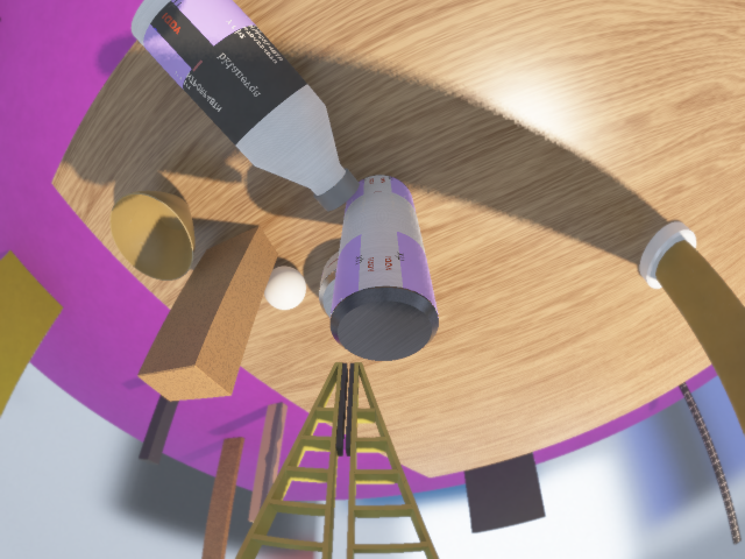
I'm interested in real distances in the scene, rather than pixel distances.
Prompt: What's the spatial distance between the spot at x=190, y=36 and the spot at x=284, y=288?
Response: 0.204 m

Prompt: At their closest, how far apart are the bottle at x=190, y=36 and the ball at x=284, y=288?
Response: 0.079 m

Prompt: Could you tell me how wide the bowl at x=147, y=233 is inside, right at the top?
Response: 0.085 m

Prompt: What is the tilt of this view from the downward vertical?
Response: 41 degrees

